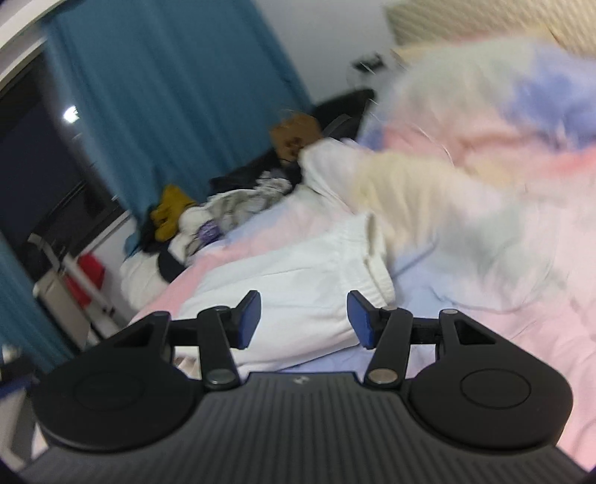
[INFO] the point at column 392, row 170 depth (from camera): 0.469 m
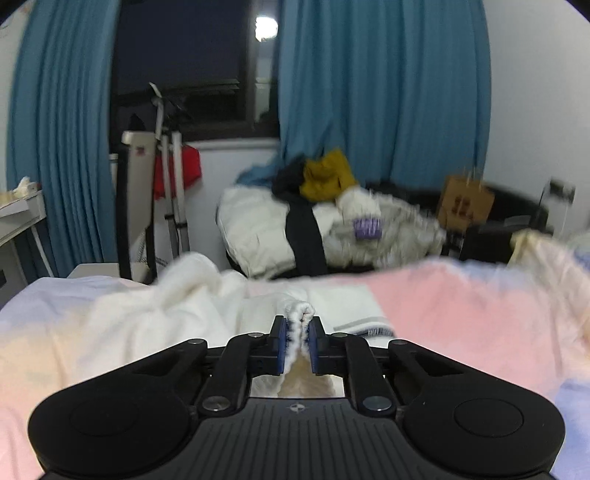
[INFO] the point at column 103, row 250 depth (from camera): 1.345 m
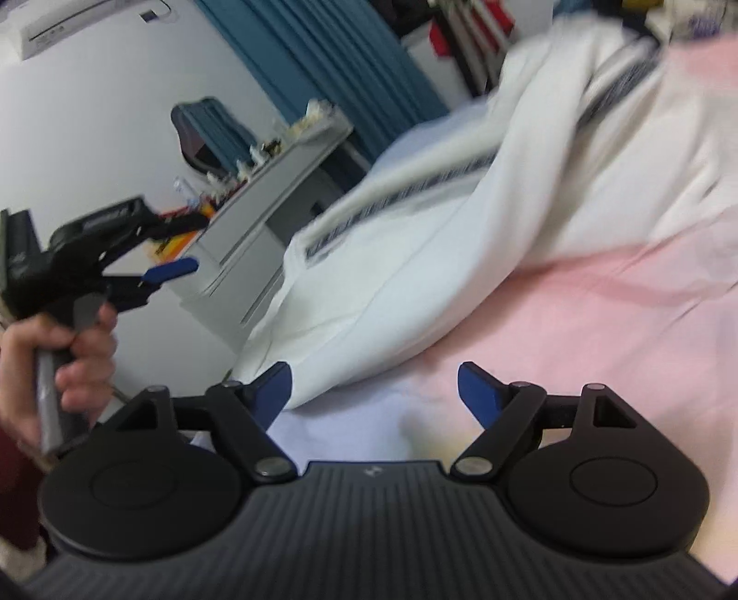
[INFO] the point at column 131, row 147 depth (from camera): 1.222 m
